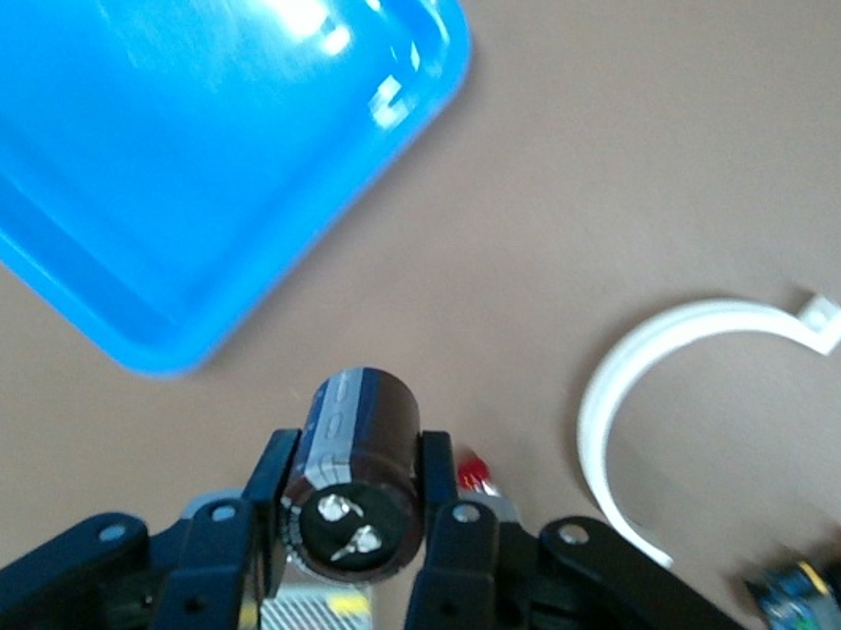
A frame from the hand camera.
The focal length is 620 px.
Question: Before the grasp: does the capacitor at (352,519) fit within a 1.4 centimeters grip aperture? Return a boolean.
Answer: false

